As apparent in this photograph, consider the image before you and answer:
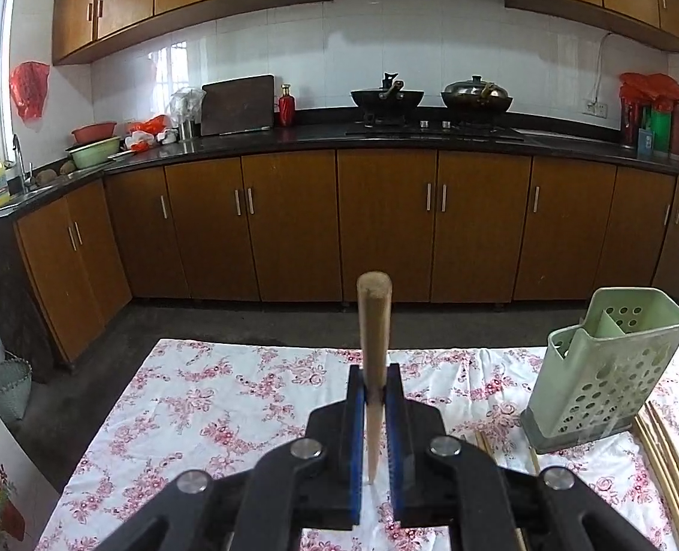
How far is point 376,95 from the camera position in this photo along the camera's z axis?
1.364 m

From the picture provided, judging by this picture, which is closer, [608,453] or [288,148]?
[608,453]

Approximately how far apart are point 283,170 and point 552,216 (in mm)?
1101

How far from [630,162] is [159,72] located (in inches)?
98.67

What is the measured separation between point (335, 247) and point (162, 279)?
0.902 m

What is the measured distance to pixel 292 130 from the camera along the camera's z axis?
64.67 inches

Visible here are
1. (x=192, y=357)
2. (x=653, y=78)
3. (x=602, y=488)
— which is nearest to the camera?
(x=602, y=488)

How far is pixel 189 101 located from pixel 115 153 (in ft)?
1.786

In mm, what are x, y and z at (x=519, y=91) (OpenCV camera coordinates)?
(916, -981, 1590)

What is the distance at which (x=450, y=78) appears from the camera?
1623 mm

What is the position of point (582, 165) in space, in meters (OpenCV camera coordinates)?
(0.967, -0.459, 1.201)

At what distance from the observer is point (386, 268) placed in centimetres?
153.0

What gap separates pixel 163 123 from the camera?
72.42 inches

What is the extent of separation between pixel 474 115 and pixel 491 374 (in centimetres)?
136.5

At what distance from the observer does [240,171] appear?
1.405 m

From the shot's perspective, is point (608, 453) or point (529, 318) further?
point (529, 318)

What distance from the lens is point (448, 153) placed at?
128.1 centimetres

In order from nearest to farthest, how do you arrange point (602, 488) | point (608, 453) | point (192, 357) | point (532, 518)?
point (532, 518) → point (602, 488) → point (608, 453) → point (192, 357)

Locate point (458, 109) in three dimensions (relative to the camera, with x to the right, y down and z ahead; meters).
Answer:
(0.500, -0.725, 1.419)

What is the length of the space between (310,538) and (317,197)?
4.238 feet

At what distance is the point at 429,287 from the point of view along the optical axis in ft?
5.091

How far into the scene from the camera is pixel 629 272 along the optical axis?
136.5 cm

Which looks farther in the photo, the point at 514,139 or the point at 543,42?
the point at 543,42
